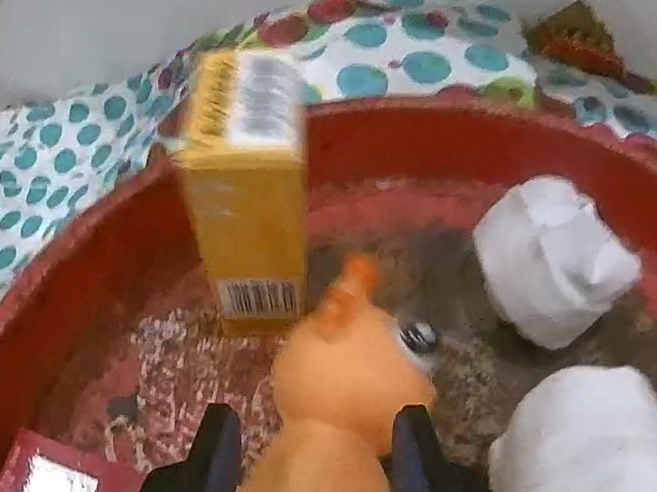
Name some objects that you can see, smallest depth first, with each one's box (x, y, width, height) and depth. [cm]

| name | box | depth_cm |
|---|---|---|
| yellow box | [175, 49, 131, 286] | 13.1 |
| crumpled white tissue | [473, 176, 168, 173] | 16.4 |

